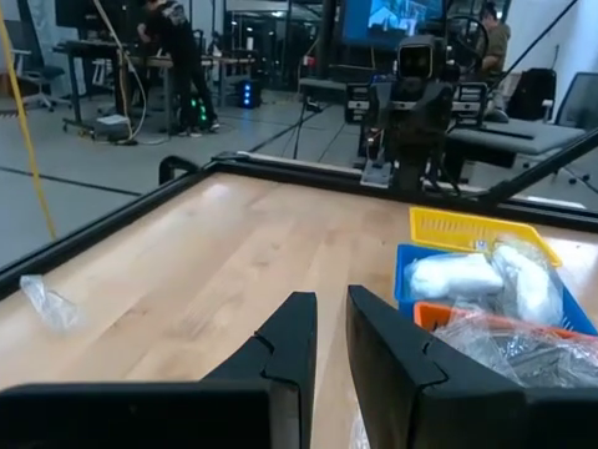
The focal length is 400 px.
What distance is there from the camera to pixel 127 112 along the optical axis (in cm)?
436.3

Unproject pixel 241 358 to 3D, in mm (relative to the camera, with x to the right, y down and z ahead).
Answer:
(-10, 22, 66)

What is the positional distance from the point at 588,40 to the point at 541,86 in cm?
119.0

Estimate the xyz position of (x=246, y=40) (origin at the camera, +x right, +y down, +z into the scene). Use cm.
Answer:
(-59.8, -206.7, 453.2)

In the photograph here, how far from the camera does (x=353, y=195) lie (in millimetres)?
779

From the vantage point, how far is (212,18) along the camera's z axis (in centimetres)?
433.4

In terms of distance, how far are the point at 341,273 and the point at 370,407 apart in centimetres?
41.2

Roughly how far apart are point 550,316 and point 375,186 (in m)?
0.482

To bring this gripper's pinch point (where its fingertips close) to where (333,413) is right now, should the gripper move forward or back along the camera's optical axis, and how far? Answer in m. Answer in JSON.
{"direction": "forward", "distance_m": 0.185}

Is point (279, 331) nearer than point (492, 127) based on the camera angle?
Yes

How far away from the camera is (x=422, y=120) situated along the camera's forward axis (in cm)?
51.8

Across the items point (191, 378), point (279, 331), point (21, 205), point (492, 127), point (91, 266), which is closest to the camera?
point (279, 331)

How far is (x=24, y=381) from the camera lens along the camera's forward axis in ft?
0.953

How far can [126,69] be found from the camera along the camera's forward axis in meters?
4.226

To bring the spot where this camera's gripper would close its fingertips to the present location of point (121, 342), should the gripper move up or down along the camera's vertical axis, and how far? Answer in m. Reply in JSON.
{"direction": "down", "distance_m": 0.081}

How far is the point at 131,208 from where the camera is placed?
1.891ft

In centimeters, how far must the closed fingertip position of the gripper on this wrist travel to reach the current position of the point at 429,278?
27.2

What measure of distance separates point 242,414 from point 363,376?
0.188 ft

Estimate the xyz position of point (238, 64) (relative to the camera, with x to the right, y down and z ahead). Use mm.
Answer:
(-687, -1813, 4564)

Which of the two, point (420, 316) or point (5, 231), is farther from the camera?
point (5, 231)

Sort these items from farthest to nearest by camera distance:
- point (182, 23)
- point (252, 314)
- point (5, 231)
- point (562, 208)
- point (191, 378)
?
point (182, 23)
point (5, 231)
point (562, 208)
point (252, 314)
point (191, 378)

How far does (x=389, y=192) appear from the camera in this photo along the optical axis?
2.495ft

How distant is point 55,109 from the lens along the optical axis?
5.134m

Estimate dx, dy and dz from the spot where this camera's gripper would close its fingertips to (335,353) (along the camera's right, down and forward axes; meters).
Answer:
(0.024, 0.094, 0.247)

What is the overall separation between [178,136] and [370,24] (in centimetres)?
354.4

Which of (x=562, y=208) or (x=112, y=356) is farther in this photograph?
(x=562, y=208)

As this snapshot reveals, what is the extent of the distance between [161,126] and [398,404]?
190.51 inches
